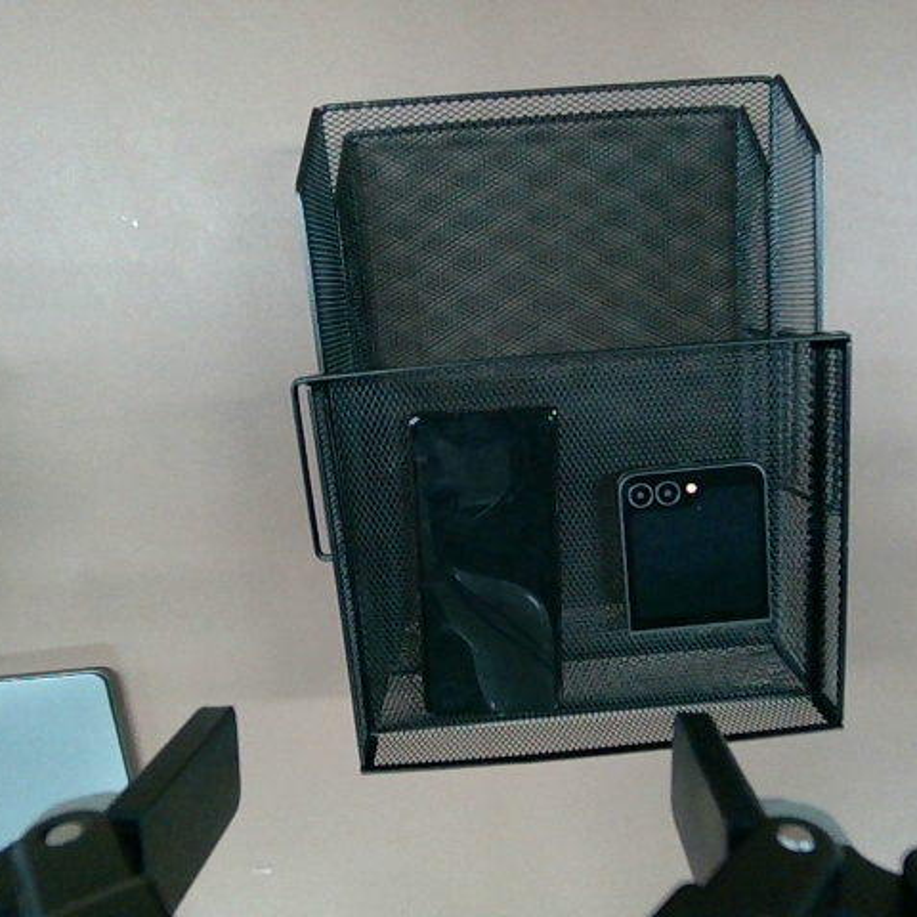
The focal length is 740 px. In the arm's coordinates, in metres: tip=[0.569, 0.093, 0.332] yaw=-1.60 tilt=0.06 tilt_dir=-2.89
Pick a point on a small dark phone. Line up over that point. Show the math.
Small dark phone: at (482, 463)
Where the gripper would land: (477, 516)
Error right in the image: about 0.002 m
Error up in the image: about 0.026 m
Image right, in the arm's axes = (cos(yaw), sin(yaw)) = (cos(-1.60), sin(-1.60)) = (-0.029, -1.000)
Image up, in the arm's axes = (-sin(yaw), cos(yaw)) = (1.000, -0.029)
Move = error right * image right + error up * image up = 0.002 * (-0.029, -1.000) + 0.026 * (1.000, -0.029) = (0.026, -0.003) m
New position = tip + move = (0.569, 0.093) + (0.026, -0.003) = (0.595, 0.090) m
Length of the move = sqrt(0.026^2 + (-0.003)^2) = 0.026 m
Lined up before moving (within 0.02 m)? 0.026 >= 0.02, so no
